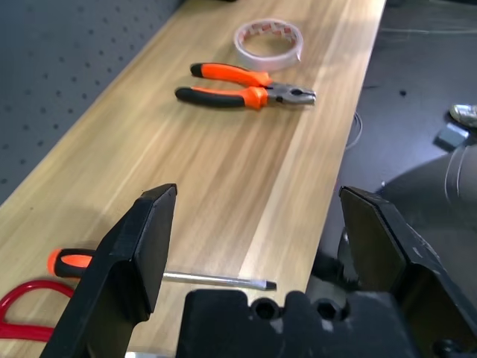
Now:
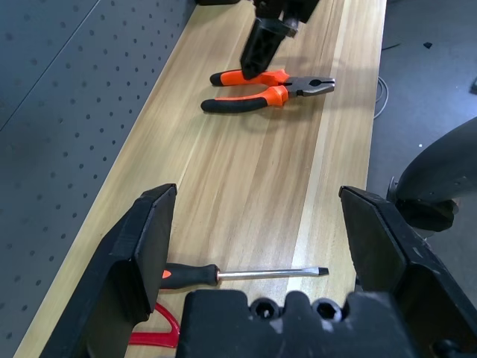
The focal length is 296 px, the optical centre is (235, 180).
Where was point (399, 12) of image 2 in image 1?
[383, 57]
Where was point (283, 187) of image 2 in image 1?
[244, 191]
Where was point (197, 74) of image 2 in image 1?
[178, 61]
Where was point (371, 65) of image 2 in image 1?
[353, 88]
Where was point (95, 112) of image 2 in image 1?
[55, 73]
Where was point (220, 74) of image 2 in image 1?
[202, 65]
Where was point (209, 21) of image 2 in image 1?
[201, 12]
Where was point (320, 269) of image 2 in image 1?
[268, 283]
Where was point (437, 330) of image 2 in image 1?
on the gripper
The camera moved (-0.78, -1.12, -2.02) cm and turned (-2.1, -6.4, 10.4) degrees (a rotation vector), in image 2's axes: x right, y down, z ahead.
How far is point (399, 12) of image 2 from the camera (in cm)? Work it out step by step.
In image 1: (383, 57)
Lens distortion: small
With the camera's turn undone = (383, 57) rotated by (2.1, 6.4, -10.4) degrees = (402, 6)
Disparity in y = 6 - 12 = -6 px, too small to triangulate
Estimated depth ~ 116.6 cm
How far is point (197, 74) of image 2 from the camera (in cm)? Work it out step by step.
In image 1: (178, 61)
Lens distortion: small
With the camera's turn undone = (178, 61) rotated by (2.1, 6.4, -10.4) degrees = (190, 60)
Disparity in y = 60 - 74 = -14 px
Pixels from centre = 60 - 180 = -120 px
Depth = (focal length * move down - pixels from centre * move ahead) / disparity = (296 * (-1.12) - (-120) * (-2.02)) / (-14) = (-331.52 - 242.4) / (-14) = -573.92 / (-14) = 41.0 cm
